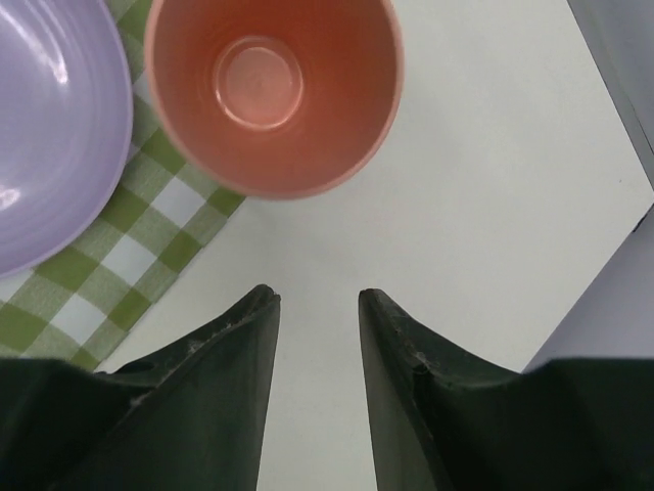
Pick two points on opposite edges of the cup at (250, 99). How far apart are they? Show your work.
True size ≈ 8.3 cm
Opposite edges: (153, 99), (400, 99)
Apparent size = 400 - 153 = 247 px
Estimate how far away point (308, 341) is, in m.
0.326
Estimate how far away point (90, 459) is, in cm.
3.7
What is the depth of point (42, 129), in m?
0.213
